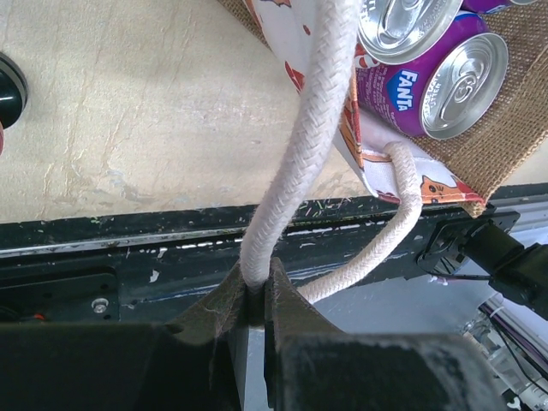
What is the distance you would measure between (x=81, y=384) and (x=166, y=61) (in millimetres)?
214

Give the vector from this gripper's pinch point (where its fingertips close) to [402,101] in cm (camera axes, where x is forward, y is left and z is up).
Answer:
(1.7, -7.0, 7.8)

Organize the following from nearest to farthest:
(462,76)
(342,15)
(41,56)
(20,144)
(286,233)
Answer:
1. (342,15)
2. (462,76)
3. (41,56)
4. (20,144)
5. (286,233)

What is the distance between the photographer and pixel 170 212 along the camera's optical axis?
28.1cm

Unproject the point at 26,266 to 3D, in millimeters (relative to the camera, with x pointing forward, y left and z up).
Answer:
(247, 190, -44)

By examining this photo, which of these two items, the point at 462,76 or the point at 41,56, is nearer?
the point at 462,76

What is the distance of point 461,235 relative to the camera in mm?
498

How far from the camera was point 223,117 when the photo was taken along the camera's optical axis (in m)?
0.25

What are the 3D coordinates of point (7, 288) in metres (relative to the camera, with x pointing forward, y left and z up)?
(0.247, 0.204, -0.060)

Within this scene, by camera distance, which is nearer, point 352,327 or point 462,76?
point 462,76

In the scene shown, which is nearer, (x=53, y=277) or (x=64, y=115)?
(x=64, y=115)

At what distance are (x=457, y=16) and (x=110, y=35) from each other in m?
0.18

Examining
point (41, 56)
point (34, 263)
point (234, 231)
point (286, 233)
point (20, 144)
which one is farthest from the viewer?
point (286, 233)

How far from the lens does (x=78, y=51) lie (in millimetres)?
186

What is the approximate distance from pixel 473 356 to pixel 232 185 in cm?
26.3

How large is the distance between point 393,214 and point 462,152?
251mm

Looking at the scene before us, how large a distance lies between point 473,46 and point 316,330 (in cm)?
14.9

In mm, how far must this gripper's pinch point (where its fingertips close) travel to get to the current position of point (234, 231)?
179

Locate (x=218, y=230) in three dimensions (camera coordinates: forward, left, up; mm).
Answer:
(316, 56, -21)

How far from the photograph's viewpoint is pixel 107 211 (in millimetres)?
252

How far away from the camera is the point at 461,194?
16.1 cm

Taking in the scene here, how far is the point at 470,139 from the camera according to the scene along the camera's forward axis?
179 millimetres

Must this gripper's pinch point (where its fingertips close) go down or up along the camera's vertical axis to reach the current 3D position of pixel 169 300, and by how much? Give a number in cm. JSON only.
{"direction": "down", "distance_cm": 6.7}

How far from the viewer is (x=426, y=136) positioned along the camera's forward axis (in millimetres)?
194

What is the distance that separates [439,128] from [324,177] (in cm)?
15.6

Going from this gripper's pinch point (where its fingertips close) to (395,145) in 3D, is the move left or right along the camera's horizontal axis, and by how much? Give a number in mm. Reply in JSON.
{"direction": "right", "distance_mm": 65}

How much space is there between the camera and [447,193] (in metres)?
0.16
